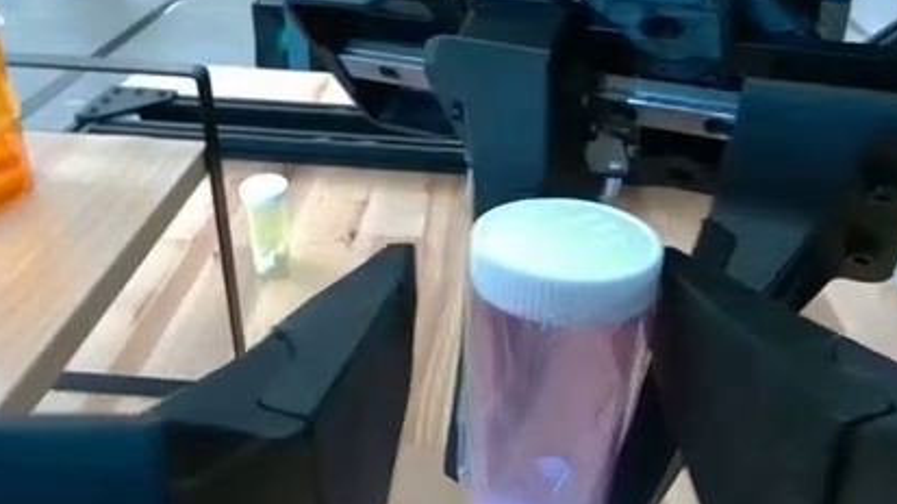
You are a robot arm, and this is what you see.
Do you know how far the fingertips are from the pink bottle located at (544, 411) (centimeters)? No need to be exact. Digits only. 2
